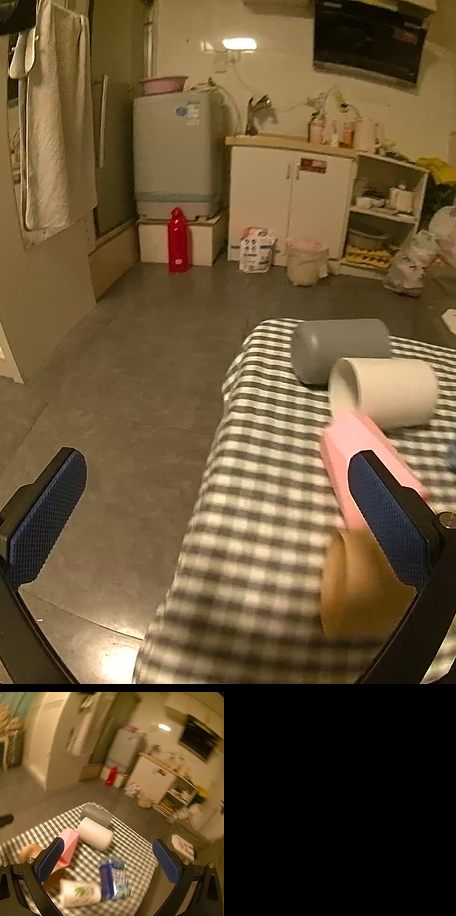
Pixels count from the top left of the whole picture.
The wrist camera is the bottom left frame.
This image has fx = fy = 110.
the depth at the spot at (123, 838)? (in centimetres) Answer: 38.3 centimetres.
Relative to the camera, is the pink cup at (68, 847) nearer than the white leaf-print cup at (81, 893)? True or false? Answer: False.
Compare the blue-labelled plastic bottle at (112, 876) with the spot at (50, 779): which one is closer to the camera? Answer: The blue-labelled plastic bottle at (112, 876).
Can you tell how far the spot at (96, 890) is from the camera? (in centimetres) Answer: 16.1 centimetres.
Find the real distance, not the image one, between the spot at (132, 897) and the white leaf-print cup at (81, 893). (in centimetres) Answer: 15.9 centimetres.
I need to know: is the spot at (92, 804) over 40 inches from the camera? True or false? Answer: False.
